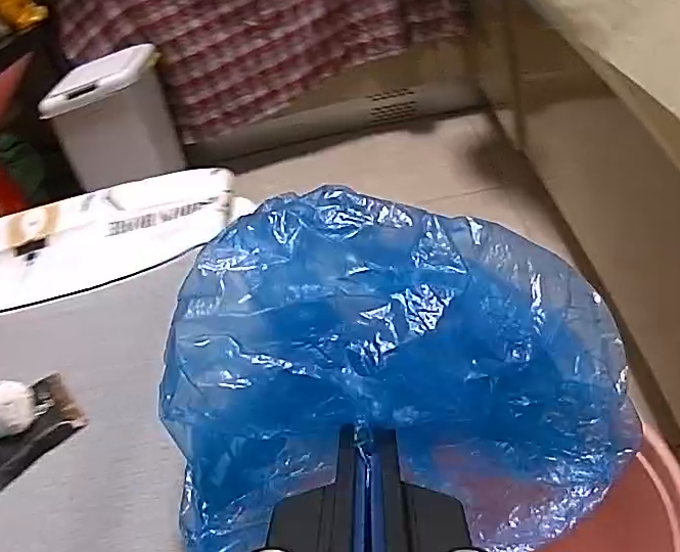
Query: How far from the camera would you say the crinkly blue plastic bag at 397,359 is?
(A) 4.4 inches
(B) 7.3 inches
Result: A
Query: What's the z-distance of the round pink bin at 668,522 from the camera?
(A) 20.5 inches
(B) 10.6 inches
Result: B
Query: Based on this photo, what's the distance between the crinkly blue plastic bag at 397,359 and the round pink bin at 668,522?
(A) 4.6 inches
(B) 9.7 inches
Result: B
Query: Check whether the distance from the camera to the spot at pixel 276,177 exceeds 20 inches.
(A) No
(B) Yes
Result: B
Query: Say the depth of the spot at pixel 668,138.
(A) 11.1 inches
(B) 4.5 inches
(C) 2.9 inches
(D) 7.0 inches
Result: A
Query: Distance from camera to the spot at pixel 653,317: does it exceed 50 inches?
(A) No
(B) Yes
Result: A
